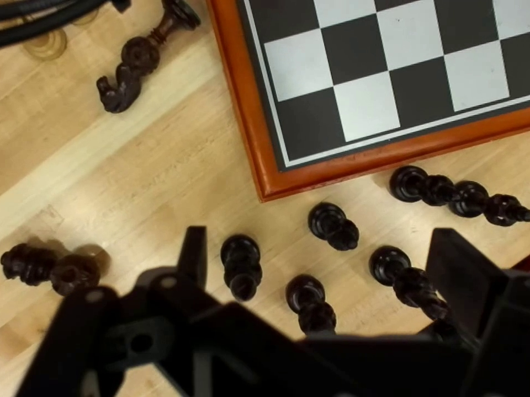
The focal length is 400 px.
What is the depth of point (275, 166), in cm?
29.2
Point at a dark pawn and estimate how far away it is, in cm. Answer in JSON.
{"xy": [333, 227], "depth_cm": 26.8}
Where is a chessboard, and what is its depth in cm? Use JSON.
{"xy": [379, 83], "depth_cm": 28.2}
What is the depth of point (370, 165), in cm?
29.7
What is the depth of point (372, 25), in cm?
27.6
